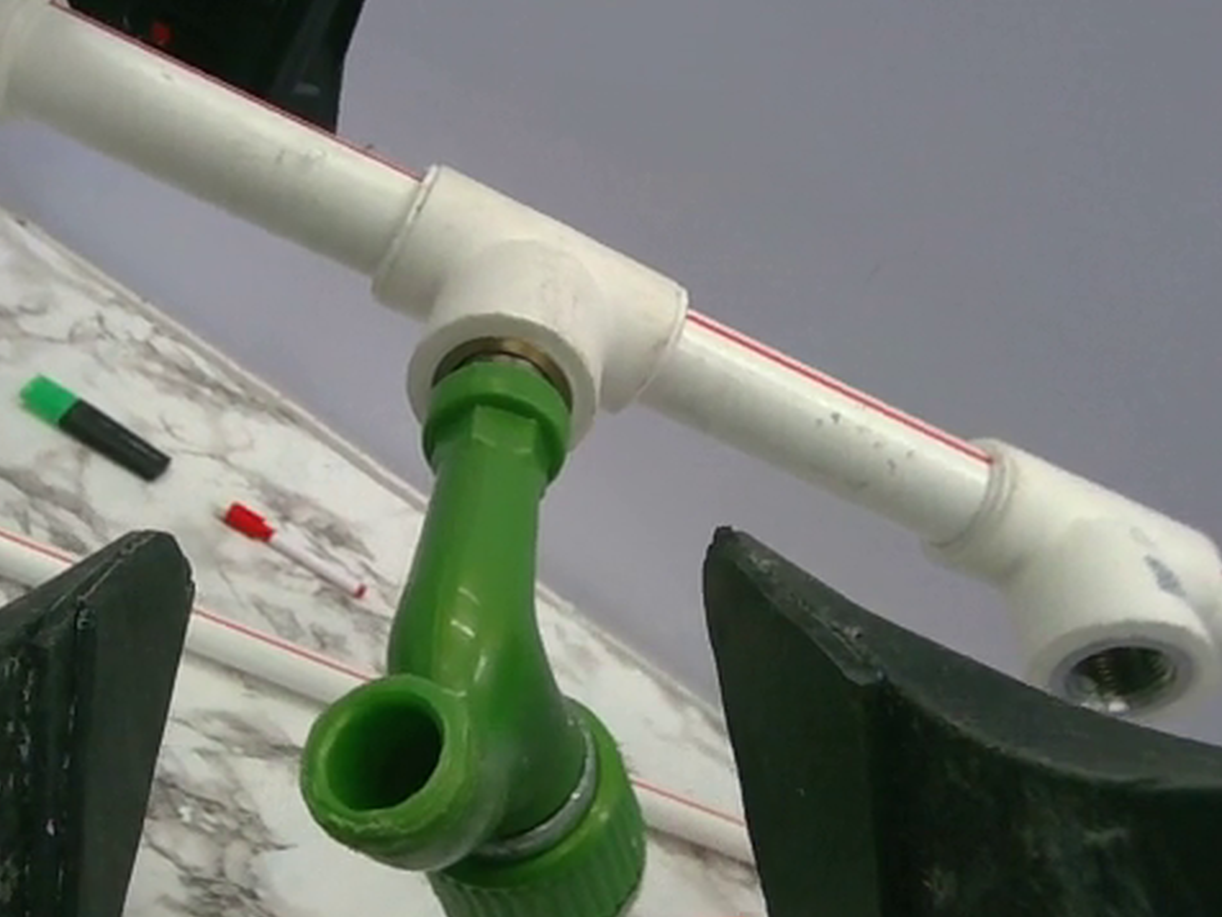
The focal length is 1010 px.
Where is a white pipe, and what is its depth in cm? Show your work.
Position in the image: (160, 116)
Endpoints: (14, 53), (403, 223)
Span in pixels = sqrt((403 - 14)^2 + (223 - 53)^2) = 425 px
Real span ≈ 8.6 cm
Distance from the camera = focal length * real span / span in pixels = 1010 * 8.6 / 425 = 20.4 cm
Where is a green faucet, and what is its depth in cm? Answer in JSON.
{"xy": [458, 771], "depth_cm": 12.3}
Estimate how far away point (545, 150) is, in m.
0.629
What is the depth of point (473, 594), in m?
0.149
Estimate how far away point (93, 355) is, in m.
0.729
